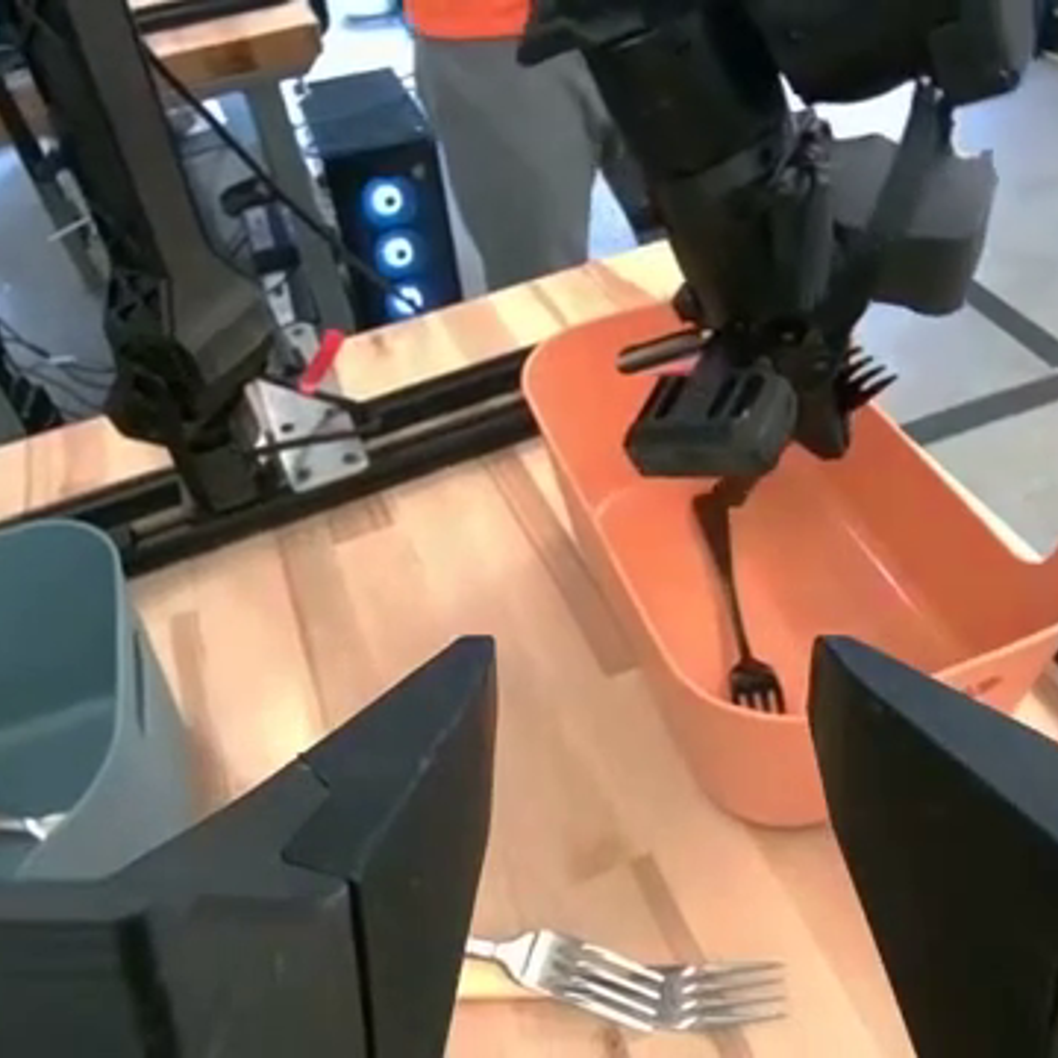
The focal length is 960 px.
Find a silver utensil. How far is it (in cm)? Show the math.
Position in the image: (703, 997)
Edges: (504, 967), (784, 1007)
Apparent size = √((784 − 504)² + (1007 − 967)²) = 283 px
Real size ≈ 11.4 cm
Distance = focal length × real size / apparent size = 960 × 11.4 / 283 = 38.7 cm
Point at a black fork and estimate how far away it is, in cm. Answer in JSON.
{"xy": [750, 674], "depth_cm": 48.5}
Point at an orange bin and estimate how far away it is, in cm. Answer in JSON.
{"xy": [874, 559], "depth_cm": 53.3}
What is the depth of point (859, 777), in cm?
9.3
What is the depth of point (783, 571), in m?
0.54
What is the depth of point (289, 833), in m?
0.06
